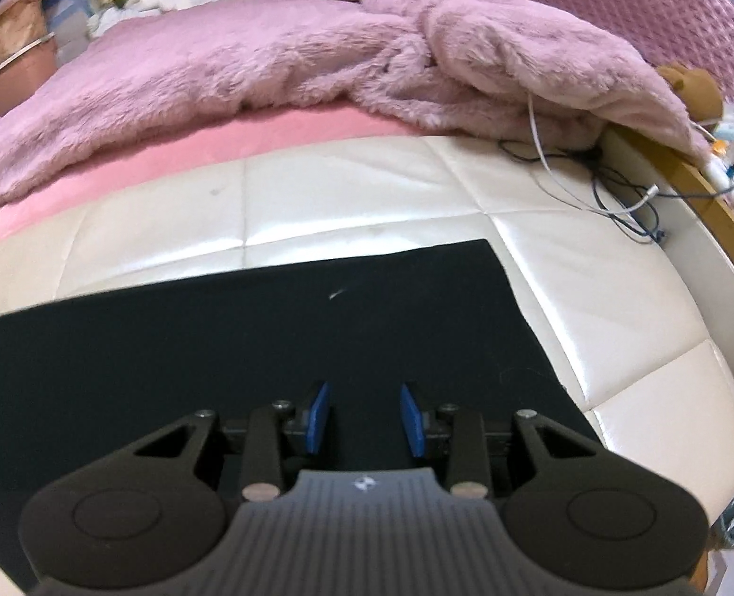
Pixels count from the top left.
Q1. Find the real distance, not the image one, between pixel (547, 210) and pixel (305, 202). Give it in centimetres. No need to be exact.
A1. 22 centimetres

Q2. What is the true 3D distance from pixel (403, 82) to pixel (513, 36) (centimetres)? No need to be exact.
A2. 15 centimetres

Q3. What's the extra depth of pixel (403, 82) beyond pixel (513, 36) (centimetres)? No need to be exact.
A3. 11 centimetres

Q4. How much farther from the viewer is pixel (344, 49) than pixel (399, 370) (centimetres)? No need to be exact.
A4. 17 centimetres

